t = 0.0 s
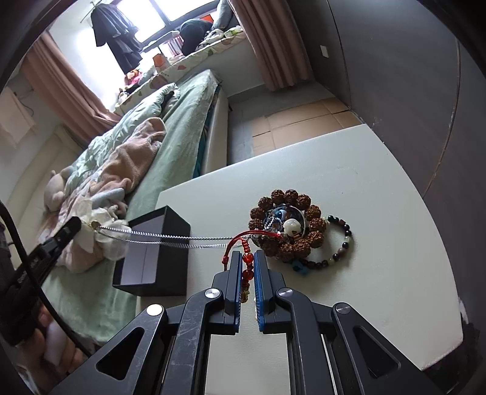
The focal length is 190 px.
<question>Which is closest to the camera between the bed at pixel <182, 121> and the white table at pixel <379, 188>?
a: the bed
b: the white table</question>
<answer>b</answer>
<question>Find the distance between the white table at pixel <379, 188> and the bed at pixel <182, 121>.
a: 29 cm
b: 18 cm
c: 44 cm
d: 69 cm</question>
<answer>d</answer>
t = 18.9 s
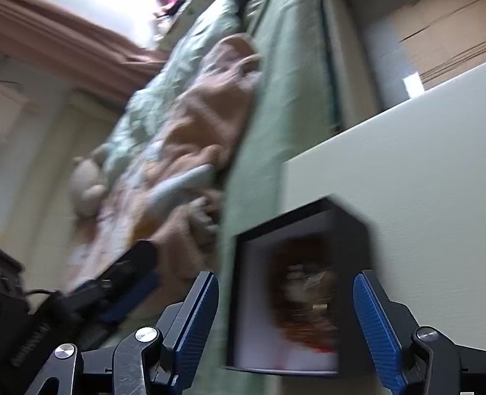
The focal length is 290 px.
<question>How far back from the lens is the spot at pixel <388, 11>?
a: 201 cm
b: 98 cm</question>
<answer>b</answer>
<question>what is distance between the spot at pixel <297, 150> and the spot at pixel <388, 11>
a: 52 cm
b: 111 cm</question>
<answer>b</answer>
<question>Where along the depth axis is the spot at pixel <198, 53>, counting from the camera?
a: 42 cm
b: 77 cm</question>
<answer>b</answer>
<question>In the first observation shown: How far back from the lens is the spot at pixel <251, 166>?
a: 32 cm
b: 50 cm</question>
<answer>a</answer>
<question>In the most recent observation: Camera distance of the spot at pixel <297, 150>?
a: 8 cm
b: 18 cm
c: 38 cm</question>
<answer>c</answer>
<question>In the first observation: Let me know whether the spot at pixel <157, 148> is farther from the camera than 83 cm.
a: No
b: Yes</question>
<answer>a</answer>
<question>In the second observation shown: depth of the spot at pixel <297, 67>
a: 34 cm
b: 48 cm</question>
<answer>b</answer>
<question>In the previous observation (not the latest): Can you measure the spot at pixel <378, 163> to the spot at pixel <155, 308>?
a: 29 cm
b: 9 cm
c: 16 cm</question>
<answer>a</answer>
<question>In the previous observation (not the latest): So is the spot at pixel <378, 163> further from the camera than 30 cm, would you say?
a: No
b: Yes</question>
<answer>a</answer>
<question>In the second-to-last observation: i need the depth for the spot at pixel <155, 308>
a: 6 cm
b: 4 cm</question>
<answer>a</answer>
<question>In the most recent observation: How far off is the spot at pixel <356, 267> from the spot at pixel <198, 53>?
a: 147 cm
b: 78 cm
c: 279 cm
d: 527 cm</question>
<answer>b</answer>
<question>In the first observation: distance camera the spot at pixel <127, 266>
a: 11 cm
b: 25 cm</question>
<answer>b</answer>
